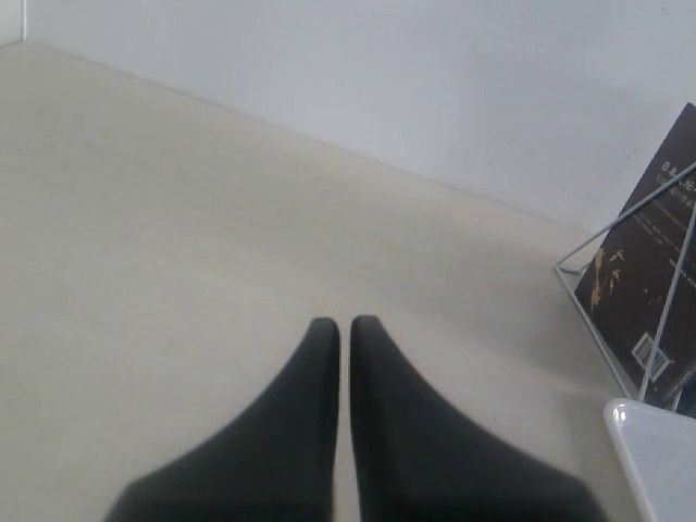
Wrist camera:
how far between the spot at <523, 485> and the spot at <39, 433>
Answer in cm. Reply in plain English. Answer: Close to 30.0 cm.
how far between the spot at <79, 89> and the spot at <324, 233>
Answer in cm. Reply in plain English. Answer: Close to 34.9 cm.
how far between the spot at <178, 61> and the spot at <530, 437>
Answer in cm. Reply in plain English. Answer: Close to 57.8 cm.
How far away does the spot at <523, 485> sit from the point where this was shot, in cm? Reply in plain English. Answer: Estimated at 5.6 cm.
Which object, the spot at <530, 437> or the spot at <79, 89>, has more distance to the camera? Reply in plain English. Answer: The spot at <79, 89> sits farther back.
